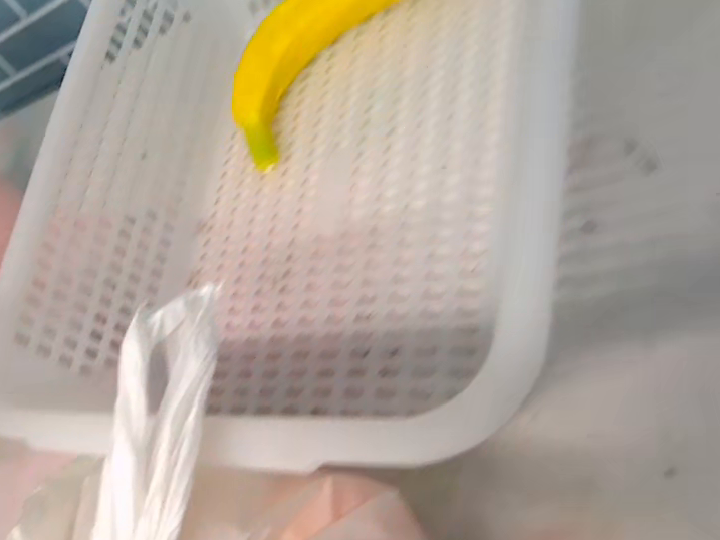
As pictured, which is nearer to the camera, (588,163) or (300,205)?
(588,163)

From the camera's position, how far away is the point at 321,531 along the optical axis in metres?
0.227

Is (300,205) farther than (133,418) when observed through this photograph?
Yes

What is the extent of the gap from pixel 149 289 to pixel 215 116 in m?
0.133

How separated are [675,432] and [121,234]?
0.883 ft

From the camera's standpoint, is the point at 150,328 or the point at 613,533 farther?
the point at 613,533

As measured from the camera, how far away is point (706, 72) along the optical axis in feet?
1.169

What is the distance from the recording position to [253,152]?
423 mm

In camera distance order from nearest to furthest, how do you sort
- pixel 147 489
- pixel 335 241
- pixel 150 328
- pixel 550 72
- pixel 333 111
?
pixel 147 489, pixel 150 328, pixel 550 72, pixel 335 241, pixel 333 111

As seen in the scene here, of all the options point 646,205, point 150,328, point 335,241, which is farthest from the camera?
point 335,241

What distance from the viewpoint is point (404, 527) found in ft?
0.781

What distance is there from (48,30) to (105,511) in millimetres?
542

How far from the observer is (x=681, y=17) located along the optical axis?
0.375 m

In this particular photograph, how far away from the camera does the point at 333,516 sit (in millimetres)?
235

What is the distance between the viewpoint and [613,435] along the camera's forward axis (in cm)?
29.1

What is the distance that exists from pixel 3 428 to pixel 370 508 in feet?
0.555

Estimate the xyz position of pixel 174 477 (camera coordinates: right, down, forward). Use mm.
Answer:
(-55, 59, 195)

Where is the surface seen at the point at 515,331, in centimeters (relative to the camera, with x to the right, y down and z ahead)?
(4.0, 1.8, 21.0)

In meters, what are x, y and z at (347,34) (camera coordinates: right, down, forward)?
(-0.014, -0.133, 0.459)

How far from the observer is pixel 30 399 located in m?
0.294

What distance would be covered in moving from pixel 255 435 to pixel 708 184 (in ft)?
0.692

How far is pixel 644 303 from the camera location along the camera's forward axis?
31.3cm

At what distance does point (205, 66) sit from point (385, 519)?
1.060 feet
